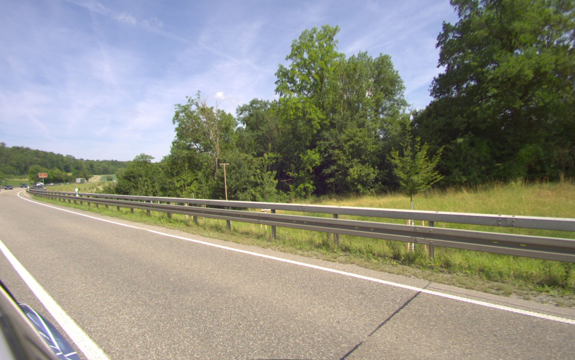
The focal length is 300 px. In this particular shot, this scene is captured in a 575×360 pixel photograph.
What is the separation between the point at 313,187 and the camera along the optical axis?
3883 centimetres

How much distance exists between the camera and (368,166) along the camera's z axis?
3232 cm

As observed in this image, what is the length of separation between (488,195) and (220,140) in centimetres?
3972

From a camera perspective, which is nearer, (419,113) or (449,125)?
(449,125)

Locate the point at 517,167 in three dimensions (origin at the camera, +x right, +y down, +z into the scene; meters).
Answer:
(18.87, -0.90, 24.07)

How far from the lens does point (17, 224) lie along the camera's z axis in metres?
12.1

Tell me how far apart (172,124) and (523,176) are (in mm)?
45970

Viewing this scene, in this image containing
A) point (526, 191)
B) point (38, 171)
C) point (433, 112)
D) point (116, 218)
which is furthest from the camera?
point (38, 171)

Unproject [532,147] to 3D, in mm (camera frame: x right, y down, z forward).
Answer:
(19656, -2413, 23542)

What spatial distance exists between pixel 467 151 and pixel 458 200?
245 inches

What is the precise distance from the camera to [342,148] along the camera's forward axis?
1557 inches

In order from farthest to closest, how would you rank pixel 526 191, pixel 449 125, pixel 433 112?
pixel 433 112
pixel 449 125
pixel 526 191

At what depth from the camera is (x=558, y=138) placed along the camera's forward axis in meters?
24.5

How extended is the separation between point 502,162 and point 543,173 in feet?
10.5

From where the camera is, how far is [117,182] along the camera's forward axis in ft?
243

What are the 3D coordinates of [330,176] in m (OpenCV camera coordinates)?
(6.47, -0.27, 40.91)

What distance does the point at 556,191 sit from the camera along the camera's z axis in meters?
21.1

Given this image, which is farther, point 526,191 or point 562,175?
point 562,175

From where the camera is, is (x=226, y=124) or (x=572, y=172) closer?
(x=572, y=172)

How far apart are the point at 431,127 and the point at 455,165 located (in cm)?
529

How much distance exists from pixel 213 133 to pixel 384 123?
25.1 m

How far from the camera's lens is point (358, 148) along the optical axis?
32864 mm

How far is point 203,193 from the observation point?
40678 millimetres
